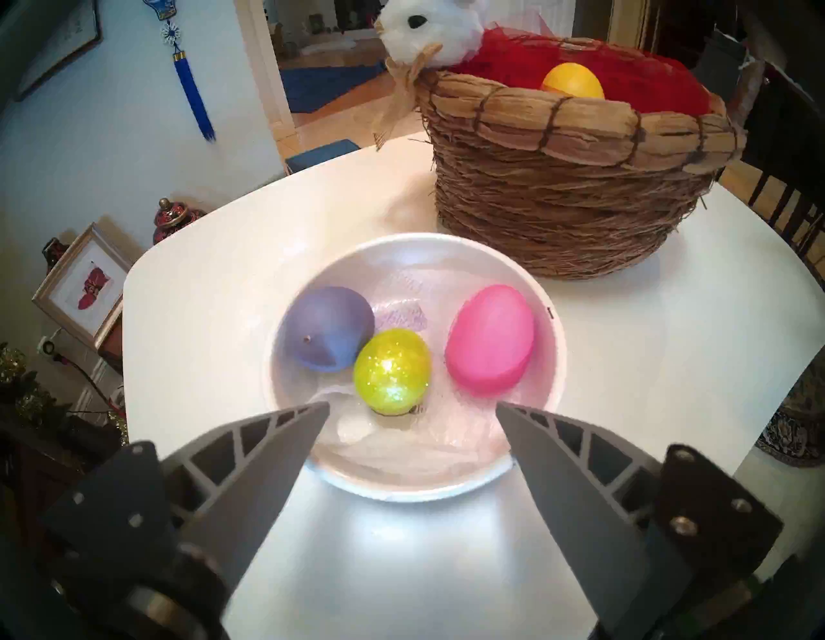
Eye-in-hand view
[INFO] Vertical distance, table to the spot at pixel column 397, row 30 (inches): 5.7
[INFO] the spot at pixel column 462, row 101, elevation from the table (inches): 4.5
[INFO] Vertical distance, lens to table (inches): 6.7
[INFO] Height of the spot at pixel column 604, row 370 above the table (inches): 0.0
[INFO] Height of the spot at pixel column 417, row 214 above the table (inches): 0.0
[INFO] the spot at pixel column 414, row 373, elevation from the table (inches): 1.9
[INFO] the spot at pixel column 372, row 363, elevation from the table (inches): 2.1
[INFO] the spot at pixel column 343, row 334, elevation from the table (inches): 2.2
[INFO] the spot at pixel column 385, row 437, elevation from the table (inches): 1.1
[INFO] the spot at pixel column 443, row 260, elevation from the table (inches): 1.7
